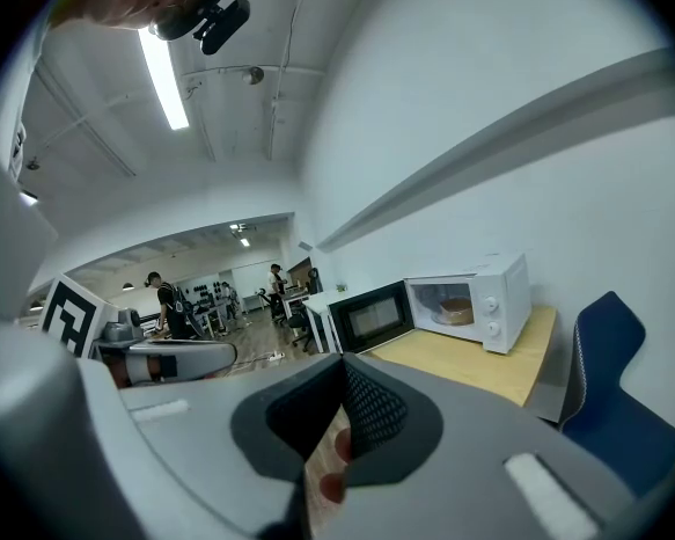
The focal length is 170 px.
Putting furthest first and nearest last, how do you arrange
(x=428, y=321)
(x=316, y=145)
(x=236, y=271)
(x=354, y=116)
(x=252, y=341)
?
(x=236, y=271), (x=252, y=341), (x=316, y=145), (x=354, y=116), (x=428, y=321)

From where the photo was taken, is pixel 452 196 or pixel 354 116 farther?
pixel 354 116

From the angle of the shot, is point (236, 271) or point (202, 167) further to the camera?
point (236, 271)

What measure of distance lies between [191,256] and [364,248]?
5.397m

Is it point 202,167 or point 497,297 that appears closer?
point 497,297

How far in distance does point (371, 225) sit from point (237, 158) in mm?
2674

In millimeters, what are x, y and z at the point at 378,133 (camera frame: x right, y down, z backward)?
(251, -868, -931)

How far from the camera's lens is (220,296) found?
187.41 inches

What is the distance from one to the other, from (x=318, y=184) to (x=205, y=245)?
14.997ft

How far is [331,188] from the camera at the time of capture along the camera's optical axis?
1740 millimetres

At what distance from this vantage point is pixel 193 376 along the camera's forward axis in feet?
0.431

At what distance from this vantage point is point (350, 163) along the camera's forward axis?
1310 millimetres

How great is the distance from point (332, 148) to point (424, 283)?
1541mm

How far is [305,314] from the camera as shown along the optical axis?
8.557ft

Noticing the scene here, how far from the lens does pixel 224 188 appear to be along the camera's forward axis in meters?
2.369

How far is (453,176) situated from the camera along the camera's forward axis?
2.419 feet

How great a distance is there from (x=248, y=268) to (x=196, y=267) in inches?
64.31

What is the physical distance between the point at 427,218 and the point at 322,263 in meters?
1.998

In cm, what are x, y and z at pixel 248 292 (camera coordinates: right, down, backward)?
(-267.5, 67.4, -491.8)

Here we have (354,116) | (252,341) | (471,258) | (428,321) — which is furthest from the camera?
(252,341)

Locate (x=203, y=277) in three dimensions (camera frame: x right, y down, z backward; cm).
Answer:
(-409.3, 22.5, -460.6)

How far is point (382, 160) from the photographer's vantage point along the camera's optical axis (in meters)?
0.974

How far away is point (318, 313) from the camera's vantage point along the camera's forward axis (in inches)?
62.98
